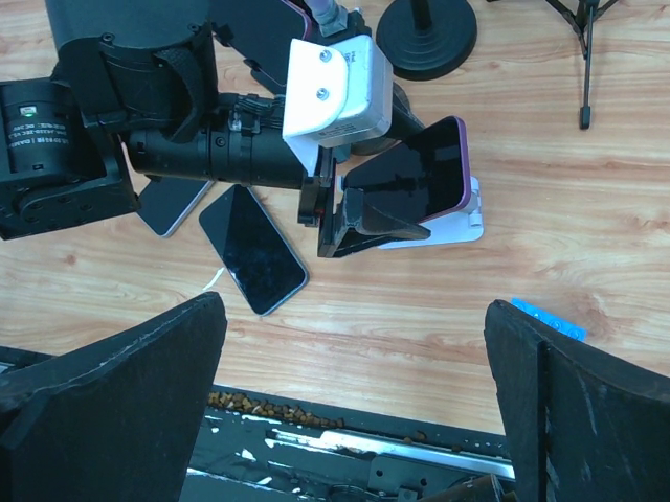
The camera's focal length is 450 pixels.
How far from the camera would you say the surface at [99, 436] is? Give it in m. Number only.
0.086

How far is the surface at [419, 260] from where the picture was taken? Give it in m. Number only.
0.442

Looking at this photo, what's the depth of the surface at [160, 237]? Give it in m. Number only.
0.548

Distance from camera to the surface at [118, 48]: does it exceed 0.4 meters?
No.

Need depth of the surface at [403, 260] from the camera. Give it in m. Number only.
0.447

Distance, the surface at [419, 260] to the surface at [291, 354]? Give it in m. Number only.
0.160

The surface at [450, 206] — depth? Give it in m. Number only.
0.310

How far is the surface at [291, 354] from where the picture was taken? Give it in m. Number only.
0.463

